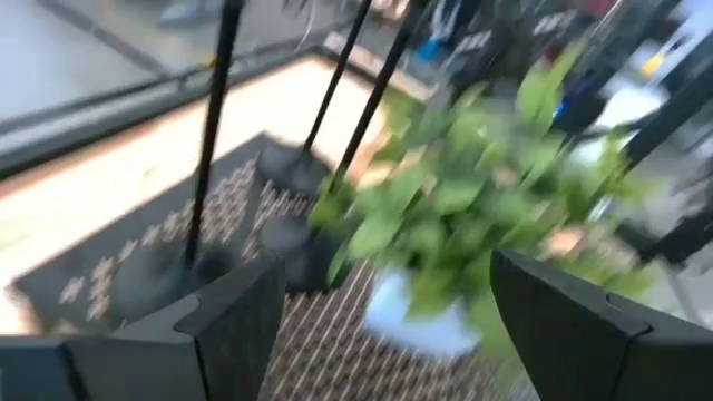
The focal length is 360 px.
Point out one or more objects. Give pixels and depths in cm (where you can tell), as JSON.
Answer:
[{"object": "black perforated stand", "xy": [100, 279]}, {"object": "white pot", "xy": [407, 318]}, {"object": "wooden table", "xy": [123, 178], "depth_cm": 40.3}, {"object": "green plant", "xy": [468, 201], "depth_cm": 13.8}]

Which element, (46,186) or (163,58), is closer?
(46,186)

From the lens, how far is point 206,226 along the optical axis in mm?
238

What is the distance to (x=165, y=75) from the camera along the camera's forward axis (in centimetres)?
210.0

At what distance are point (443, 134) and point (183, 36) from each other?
2.934 meters

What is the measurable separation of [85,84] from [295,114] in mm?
1738

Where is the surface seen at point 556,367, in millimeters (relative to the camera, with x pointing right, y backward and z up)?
(43, -77, -35)

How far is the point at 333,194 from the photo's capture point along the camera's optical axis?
8.49 inches

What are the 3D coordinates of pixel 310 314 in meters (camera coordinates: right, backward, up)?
(-0.031, -0.226, -0.069)

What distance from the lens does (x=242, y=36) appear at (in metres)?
2.910

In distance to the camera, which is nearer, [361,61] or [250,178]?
[250,178]

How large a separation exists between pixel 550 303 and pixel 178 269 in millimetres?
187

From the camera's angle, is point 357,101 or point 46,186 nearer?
point 46,186

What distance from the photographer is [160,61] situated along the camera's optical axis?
218.8 centimetres

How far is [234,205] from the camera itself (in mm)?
262

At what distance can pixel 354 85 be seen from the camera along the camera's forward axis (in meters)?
0.847

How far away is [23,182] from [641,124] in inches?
38.98

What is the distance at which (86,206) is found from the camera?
1.189 feet
